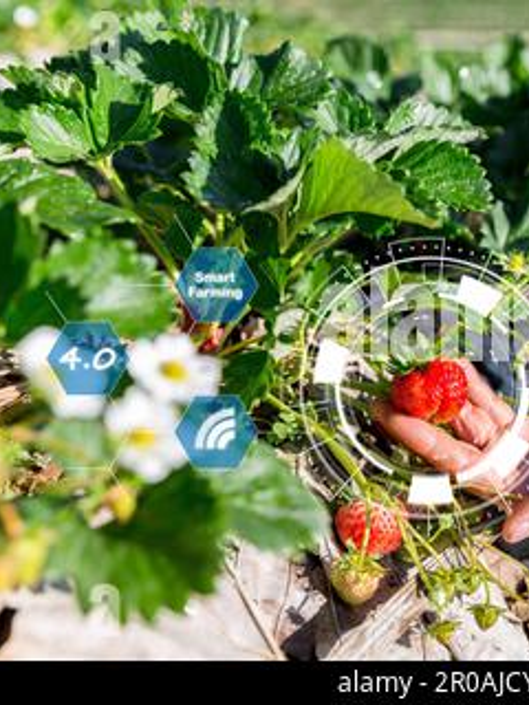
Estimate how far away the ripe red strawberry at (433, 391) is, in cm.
63.9
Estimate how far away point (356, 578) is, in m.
0.62
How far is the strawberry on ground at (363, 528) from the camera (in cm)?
62.8
